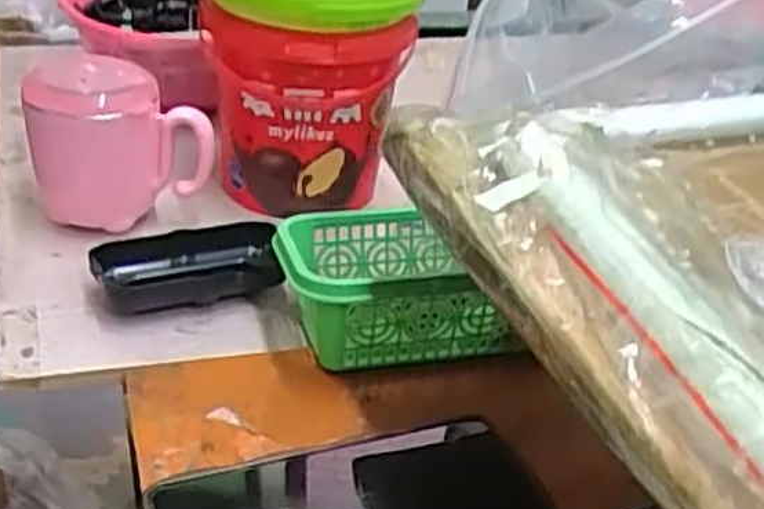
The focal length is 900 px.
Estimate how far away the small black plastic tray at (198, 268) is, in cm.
52.1
